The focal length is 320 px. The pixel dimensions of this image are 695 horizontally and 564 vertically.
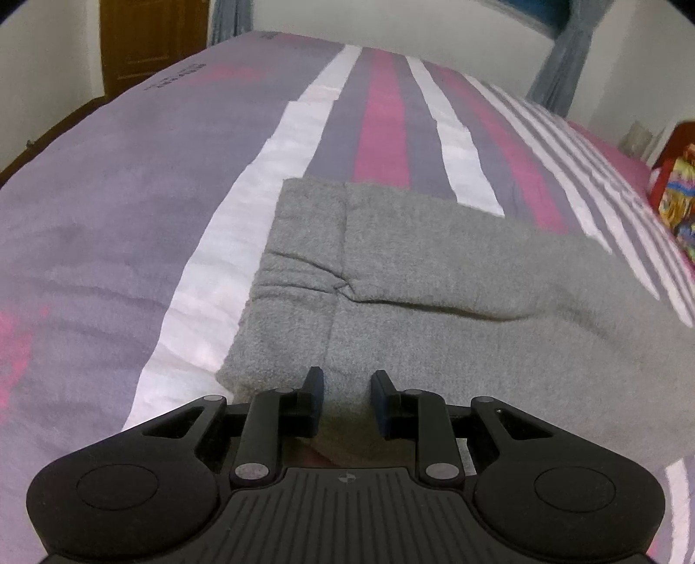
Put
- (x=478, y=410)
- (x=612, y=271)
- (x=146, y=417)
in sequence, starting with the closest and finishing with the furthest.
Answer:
1. (x=478, y=410)
2. (x=146, y=417)
3. (x=612, y=271)

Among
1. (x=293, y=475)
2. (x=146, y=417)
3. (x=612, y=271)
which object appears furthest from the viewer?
(x=612, y=271)

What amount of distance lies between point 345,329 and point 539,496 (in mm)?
123

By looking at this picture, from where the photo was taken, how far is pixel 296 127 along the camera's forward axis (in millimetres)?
307

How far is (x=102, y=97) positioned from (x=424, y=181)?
2328mm

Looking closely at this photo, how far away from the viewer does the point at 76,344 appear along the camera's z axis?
14.2 centimetres

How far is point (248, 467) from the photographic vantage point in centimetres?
6.2

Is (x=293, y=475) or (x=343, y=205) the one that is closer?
(x=293, y=475)

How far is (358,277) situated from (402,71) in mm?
664

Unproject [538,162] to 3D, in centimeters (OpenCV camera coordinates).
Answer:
(30.0, -21.4, 41.2)

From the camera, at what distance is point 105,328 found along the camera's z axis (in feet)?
0.506

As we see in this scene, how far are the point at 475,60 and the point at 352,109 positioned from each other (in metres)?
1.570

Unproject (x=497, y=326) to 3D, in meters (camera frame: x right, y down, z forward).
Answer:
(0.091, 0.016, 0.182)

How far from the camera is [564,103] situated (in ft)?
4.263

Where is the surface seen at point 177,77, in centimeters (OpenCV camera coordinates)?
(-28.2, -36.9, 39.2)

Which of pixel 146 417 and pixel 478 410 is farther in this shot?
pixel 146 417

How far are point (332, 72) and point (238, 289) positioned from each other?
49.6 centimetres

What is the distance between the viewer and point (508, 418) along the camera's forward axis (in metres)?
0.083

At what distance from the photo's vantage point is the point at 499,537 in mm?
40

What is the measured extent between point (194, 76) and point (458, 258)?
0.505 metres

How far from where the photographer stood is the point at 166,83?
36.8cm

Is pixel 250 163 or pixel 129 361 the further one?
pixel 250 163

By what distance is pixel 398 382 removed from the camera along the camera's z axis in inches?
5.91
